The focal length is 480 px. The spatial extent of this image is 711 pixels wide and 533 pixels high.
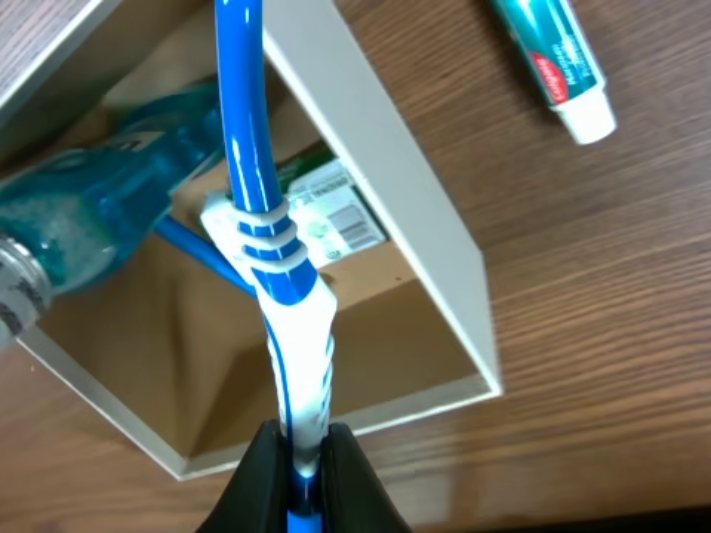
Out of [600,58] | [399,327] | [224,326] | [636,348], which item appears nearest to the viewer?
[600,58]

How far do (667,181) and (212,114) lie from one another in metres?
0.213

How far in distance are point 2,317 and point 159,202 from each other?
0.059 meters

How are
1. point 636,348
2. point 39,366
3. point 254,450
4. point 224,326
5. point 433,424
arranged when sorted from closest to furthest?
point 254,450, point 636,348, point 224,326, point 433,424, point 39,366

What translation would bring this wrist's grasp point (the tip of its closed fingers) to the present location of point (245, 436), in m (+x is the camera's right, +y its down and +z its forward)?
(-0.054, 0.061, 0.172)

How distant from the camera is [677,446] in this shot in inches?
13.17

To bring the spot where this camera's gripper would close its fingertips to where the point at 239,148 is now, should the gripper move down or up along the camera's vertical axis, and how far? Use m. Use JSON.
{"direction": "up", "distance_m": 0.051}

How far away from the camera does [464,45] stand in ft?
0.704

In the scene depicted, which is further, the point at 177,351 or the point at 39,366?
the point at 39,366

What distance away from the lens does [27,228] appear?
128 millimetres

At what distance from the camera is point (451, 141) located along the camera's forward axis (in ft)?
0.786

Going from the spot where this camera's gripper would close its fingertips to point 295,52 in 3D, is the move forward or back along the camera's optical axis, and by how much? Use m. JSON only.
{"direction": "forward", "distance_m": 0.043}

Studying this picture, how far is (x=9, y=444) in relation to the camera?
467 mm

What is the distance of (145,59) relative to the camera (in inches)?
9.20

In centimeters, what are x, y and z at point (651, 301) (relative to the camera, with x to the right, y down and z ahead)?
(16.1, 1.9, 27.6)

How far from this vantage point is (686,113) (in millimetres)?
220

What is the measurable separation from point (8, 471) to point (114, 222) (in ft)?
1.759

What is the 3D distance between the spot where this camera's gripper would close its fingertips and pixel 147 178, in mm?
108

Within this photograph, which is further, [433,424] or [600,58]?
[433,424]

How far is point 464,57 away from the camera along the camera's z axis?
0.217 metres

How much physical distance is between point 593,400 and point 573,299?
0.084 metres

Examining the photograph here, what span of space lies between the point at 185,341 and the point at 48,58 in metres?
0.214

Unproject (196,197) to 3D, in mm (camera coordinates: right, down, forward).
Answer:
(-94, -40, 275)

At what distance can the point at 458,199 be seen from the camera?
25.6 cm

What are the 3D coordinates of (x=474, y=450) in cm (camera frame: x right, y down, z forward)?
(8.8, 13.7, 36.6)

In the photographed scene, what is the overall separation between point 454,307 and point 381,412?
68 millimetres

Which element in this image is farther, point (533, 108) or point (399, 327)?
point (399, 327)
